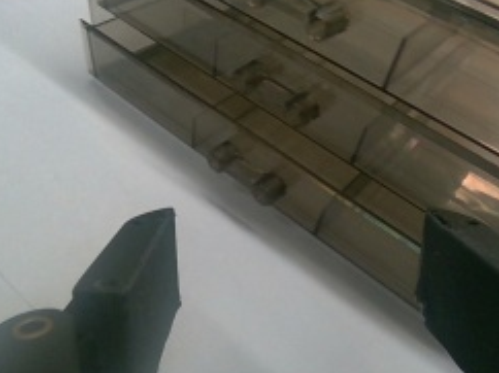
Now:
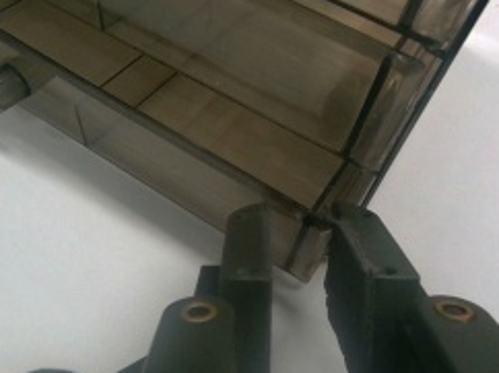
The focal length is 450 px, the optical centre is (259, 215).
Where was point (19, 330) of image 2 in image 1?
[276, 372]
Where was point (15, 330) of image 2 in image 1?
[273, 372]
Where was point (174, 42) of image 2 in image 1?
[413, 183]
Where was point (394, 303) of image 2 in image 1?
on the gripper
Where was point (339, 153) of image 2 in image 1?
on the gripper
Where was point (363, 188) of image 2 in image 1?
on the gripper
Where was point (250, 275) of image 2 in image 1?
on the gripper
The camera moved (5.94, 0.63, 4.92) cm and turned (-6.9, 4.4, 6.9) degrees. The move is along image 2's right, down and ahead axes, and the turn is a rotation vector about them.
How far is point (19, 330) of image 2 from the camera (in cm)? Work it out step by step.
Match in image 1: (276, 372)
Lens distortion: small
Without the rotation = (276, 372) rotated by (6.9, -4.4, -6.9) degrees = (256, 312)
Disparity in x = 256 - 19 = 237 px
Pixels from centre = 256 - 259 = -3 px
Depth = (focal length · move right - pixels from centre · move ahead) / disparity = (450 · 5.94 - (-3) · 4.92) / 237 = (2673 - (-14.76)) / 237 = 2687.76 / 237 = 11.3 cm
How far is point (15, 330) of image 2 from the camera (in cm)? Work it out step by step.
Match in image 1: (273, 372)
Lens distortion: small
Without the rotation = (273, 372) rotated by (6.9, -4.4, -6.9) degrees = (254, 313)
Disparity in x = 254 - 15 = 239 px
Pixels from centre = 254 - 259 = -5 px
Depth = (focal length · move right - pixels from centre · move ahead) / disparity = (450 · 5.94 - (-5) · 4.92) / 239 = (2673 - (-24.6)) / 239 = 2697.6 / 239 = 11.3 cm
